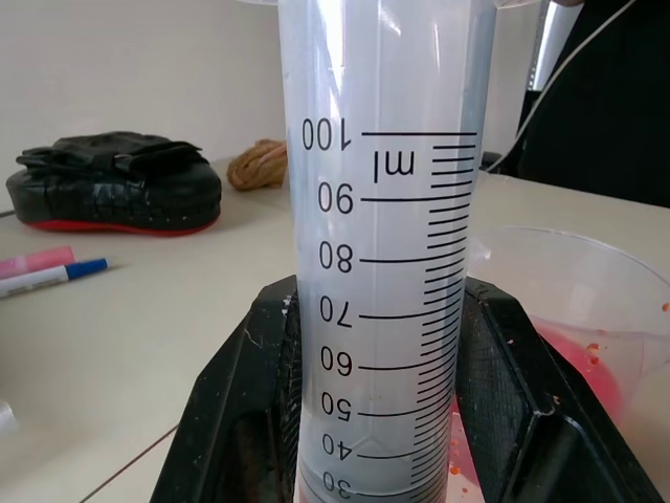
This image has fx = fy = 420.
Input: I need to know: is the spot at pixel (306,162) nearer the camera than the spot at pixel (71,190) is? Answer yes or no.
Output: yes
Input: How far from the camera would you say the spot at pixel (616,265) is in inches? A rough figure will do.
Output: approx. 8 in
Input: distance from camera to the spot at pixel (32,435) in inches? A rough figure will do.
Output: approx. 9 in
